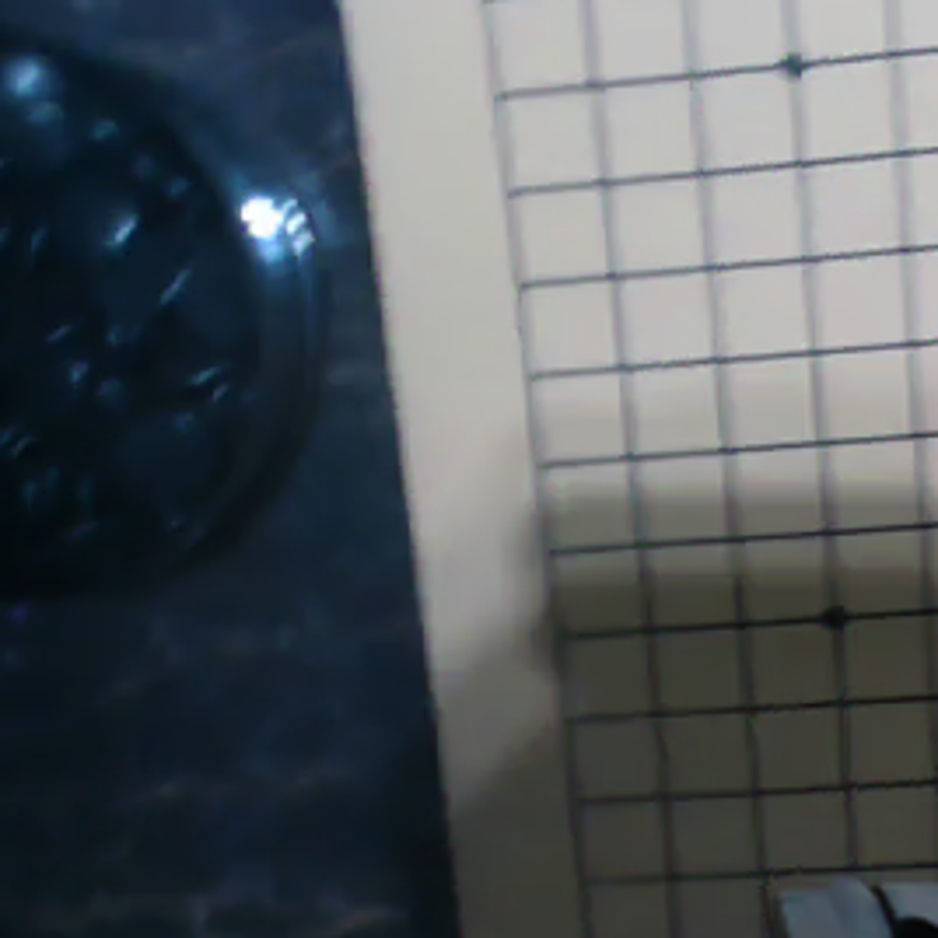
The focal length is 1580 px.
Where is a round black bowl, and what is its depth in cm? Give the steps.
Pixel: (5, 288)
Edge pixels: (7, 33), (7, 596)
Apparent size = 596 - 33 = 563 px
True size ~ 12.4 cm
Distance = focal length * true size / apparent size = 1580 * 12.4 / 563 = 34.8 cm
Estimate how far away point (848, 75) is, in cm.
37.6
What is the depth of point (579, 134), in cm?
38.2
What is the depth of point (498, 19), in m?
0.38
